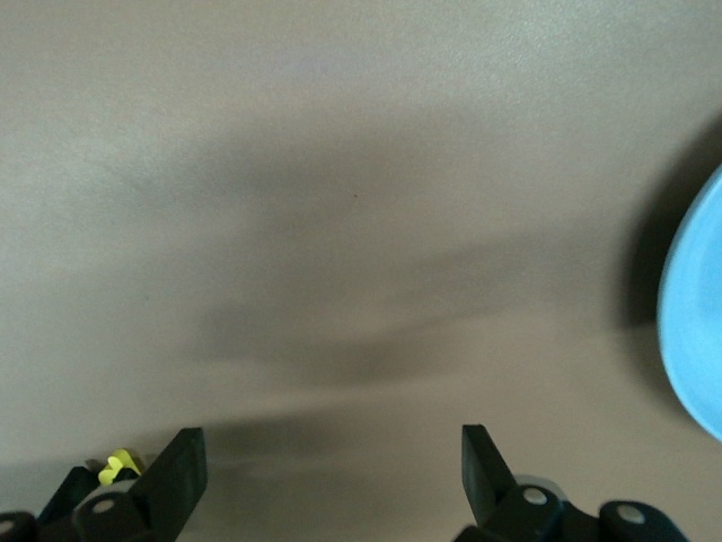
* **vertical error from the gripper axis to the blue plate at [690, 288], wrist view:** 0.048 meters up
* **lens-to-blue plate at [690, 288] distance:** 0.197 meters
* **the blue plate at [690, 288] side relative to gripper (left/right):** right
